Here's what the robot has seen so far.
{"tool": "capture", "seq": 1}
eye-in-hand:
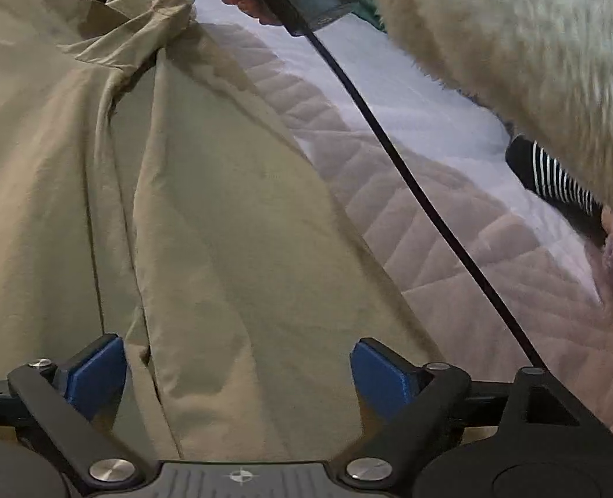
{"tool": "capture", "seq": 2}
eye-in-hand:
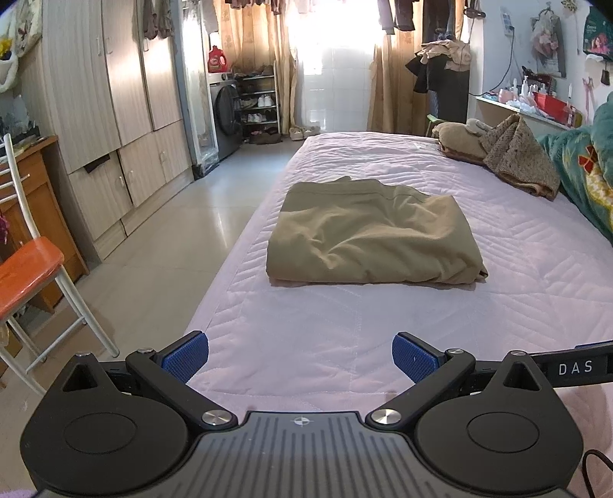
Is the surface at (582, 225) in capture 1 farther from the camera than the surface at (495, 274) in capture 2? Yes
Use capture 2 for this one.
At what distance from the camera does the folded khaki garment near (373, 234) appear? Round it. Approximately 32cm
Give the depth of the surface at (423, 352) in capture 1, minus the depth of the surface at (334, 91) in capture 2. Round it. -254cm
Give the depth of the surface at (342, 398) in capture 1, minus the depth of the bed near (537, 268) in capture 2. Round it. -16cm
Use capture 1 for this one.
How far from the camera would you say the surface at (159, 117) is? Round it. Approximately 21cm
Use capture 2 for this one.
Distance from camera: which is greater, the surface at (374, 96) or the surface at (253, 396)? The surface at (374, 96)
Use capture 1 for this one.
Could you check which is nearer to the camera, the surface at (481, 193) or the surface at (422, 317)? The surface at (422, 317)
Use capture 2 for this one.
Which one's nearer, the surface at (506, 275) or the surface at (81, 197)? The surface at (506, 275)
